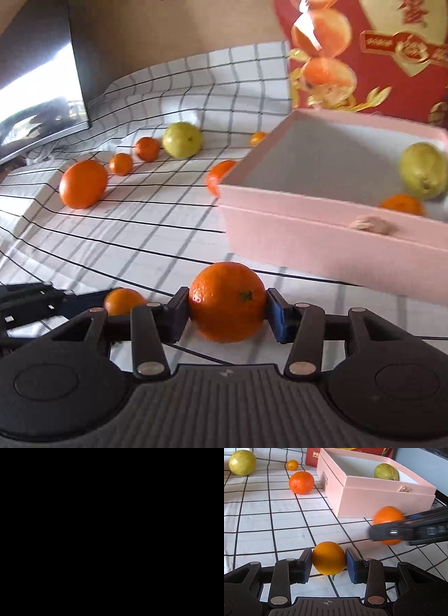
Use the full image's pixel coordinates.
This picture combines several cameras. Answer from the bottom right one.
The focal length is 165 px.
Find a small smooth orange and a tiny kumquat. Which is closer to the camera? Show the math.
Small smooth orange: at (328, 558), depth ~ 13.3 cm
Tiny kumquat: at (292, 464), depth ~ 39.0 cm
Compare the depths: 13.3 < 39.0
Answer: small smooth orange
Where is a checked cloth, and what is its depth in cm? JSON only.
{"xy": [239, 526], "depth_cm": 19.9}
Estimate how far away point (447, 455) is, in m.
0.350
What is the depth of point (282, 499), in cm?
27.6
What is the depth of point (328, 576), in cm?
15.8
